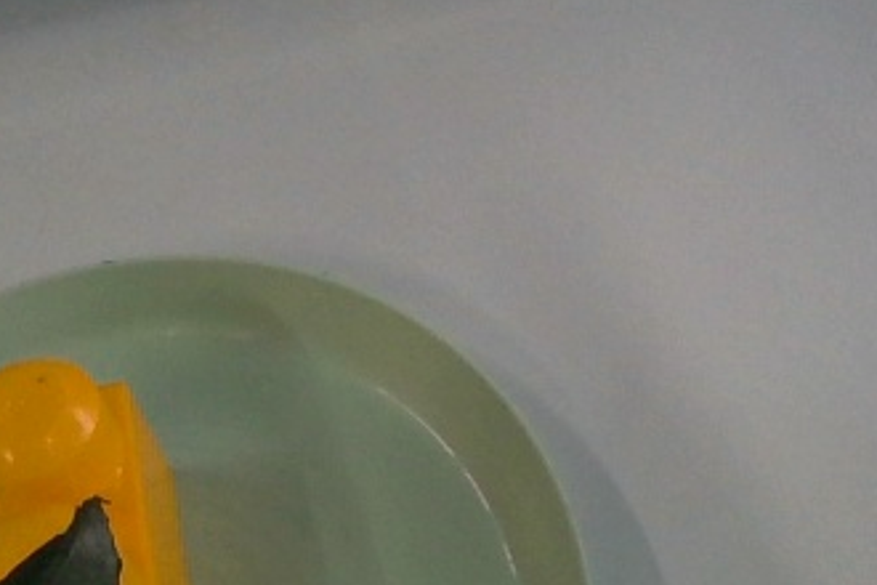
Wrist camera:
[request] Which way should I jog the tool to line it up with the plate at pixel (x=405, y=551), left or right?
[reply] left
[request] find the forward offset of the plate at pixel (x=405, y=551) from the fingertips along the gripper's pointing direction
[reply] 9.8cm
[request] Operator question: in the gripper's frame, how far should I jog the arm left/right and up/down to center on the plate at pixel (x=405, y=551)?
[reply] 1.9cm left, 8.5cm down
